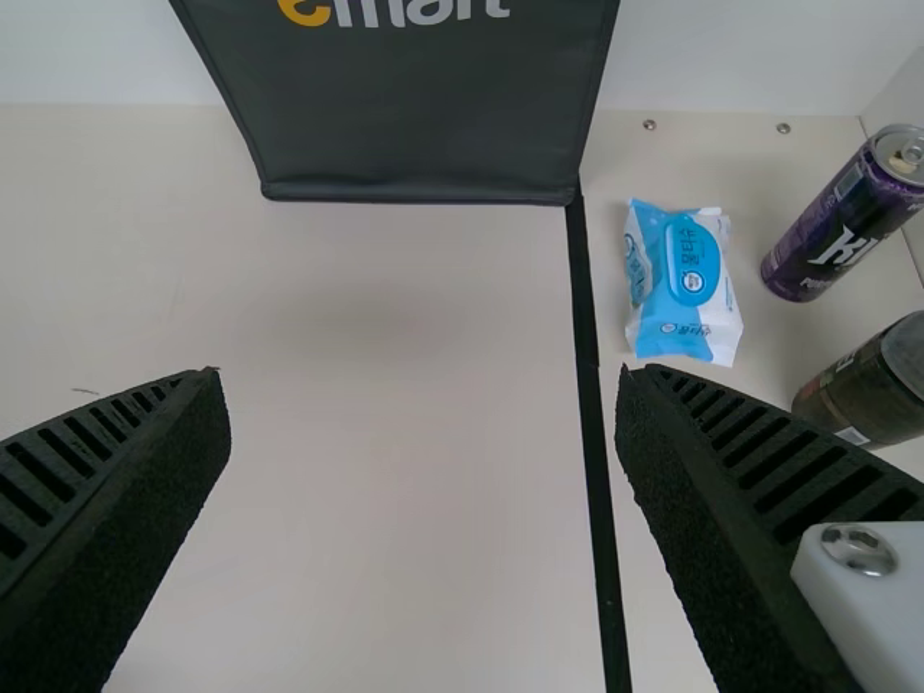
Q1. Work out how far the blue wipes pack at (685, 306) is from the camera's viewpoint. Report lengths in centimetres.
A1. 43.8 cm, roughly.

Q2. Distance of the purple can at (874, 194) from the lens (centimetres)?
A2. Roughly 38.4 cm from the viewpoint.

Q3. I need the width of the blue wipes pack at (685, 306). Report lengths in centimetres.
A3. That'd be about 8.0 cm.

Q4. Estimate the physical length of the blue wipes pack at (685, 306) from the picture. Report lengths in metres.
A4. I make the blue wipes pack at (685, 306) about 0.119 m.

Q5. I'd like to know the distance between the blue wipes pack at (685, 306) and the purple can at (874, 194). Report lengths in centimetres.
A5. Around 14.3 cm.

